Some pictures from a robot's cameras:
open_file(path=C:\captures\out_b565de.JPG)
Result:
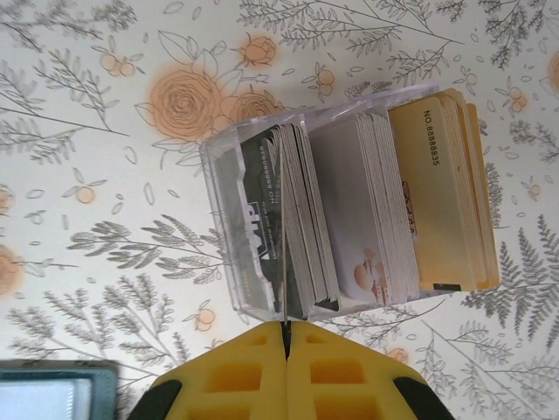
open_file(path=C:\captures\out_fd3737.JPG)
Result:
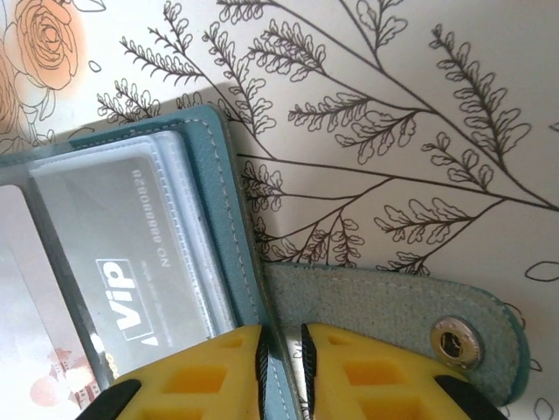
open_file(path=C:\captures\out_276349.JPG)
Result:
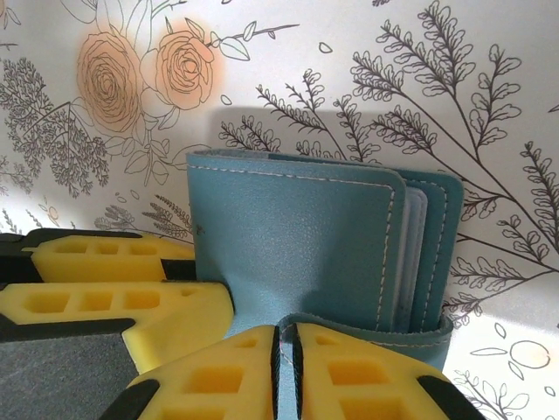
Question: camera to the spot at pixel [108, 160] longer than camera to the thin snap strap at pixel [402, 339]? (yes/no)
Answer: Yes.

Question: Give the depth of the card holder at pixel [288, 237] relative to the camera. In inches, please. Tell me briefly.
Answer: It's 3.8 inches away.

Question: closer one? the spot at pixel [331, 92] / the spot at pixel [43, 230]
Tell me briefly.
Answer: I'd say the spot at pixel [331, 92].

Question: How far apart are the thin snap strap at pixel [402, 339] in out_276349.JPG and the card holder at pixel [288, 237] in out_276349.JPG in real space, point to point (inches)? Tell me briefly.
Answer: 1.6 inches or so.

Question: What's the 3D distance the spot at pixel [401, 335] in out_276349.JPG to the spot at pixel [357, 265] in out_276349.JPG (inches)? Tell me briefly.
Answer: Around 0.8 inches, point to point.

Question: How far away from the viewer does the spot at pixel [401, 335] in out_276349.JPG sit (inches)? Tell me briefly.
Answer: 3.5 inches, roughly.

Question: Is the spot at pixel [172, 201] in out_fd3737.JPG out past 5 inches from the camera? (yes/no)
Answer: No.

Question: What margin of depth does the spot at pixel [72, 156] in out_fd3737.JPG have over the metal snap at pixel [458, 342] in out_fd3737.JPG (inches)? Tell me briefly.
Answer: I'd say 0.9 inches.

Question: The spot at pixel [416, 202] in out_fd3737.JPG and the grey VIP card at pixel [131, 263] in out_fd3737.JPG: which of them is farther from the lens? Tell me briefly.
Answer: That's the grey VIP card at pixel [131, 263] in out_fd3737.JPG.

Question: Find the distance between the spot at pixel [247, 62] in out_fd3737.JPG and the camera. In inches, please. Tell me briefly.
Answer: 3.0 inches.

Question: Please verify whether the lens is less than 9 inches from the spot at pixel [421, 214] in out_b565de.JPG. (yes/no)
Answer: Yes.

